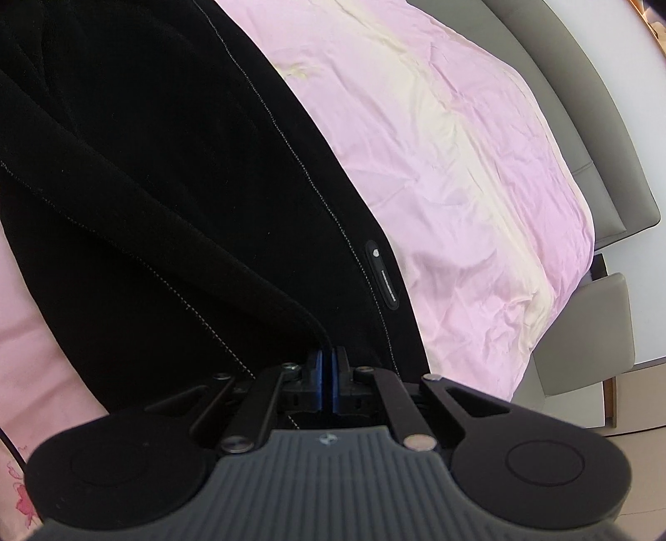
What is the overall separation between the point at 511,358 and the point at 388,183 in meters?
0.388

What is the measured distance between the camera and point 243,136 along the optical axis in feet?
0.820

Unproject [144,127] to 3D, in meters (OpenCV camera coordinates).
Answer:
(-0.144, -0.120, 0.193)

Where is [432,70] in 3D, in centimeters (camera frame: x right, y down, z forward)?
(25.1, -50.5, 59.6)

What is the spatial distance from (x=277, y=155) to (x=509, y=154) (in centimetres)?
64.2

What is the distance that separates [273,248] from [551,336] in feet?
3.445

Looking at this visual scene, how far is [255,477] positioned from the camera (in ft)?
0.151

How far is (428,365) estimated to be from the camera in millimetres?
313

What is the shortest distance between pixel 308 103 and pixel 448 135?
32.7cm

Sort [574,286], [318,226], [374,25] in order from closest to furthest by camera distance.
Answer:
1. [318,226]
2. [374,25]
3. [574,286]

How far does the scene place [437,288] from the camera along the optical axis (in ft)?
1.182

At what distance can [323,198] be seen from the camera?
0.915 feet

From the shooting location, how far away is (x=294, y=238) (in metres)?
0.256

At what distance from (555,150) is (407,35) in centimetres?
56.8

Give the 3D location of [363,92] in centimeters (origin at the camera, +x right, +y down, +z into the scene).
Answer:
(5.3, -27.6, 39.7)

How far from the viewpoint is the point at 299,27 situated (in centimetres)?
37.0

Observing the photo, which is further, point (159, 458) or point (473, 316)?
point (473, 316)

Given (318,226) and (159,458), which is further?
(318,226)

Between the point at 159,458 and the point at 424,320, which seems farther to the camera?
the point at 424,320

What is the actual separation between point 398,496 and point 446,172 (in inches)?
20.04

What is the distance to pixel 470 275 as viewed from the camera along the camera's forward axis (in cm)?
39.6

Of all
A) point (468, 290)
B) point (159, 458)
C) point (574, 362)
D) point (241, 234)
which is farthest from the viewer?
point (574, 362)

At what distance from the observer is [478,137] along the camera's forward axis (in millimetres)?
594
